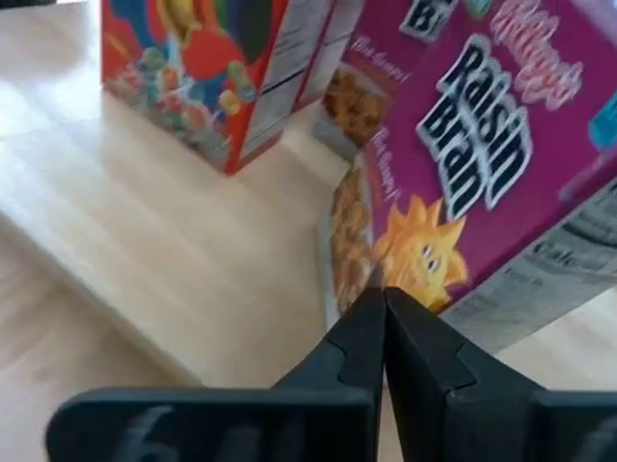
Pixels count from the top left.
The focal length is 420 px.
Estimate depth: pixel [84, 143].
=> about 0.171 m
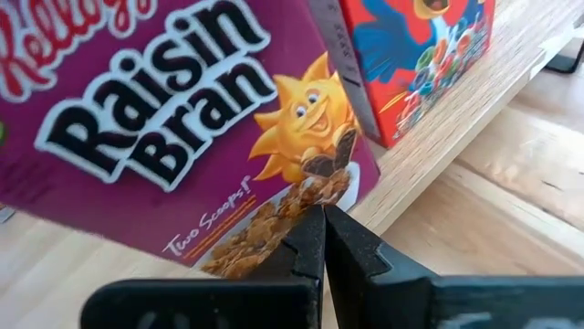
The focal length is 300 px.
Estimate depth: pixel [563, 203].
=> about 0.138 m
